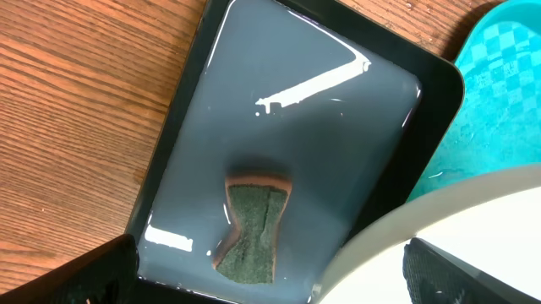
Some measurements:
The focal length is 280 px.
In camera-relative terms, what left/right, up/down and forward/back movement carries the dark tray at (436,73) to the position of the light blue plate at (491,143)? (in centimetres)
right 8.0, down 5.1 and forward 4.8

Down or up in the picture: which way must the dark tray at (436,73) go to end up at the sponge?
down

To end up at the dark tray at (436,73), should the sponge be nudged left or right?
right

